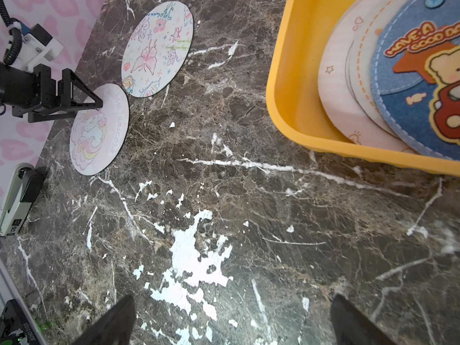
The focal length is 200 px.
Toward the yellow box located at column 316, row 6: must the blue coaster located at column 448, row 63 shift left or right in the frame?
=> Left
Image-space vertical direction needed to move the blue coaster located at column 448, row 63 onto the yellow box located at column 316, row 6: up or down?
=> Up
